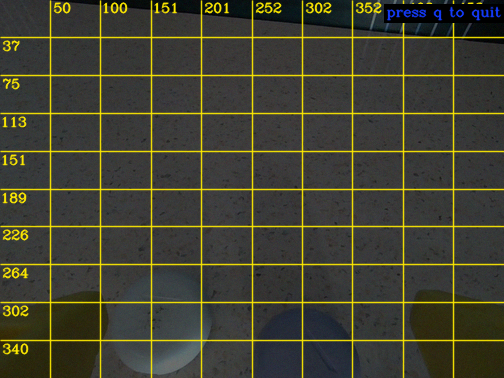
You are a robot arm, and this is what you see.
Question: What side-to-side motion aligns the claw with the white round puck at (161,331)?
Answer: Left 4.4 centimetres

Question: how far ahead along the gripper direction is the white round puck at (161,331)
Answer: 3.1 centimetres

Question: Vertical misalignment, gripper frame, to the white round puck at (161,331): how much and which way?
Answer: Down 5.0 centimetres

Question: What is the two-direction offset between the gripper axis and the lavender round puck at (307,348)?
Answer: Right 2.3 centimetres and down 5.3 centimetres

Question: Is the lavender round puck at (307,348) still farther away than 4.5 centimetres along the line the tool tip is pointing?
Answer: No

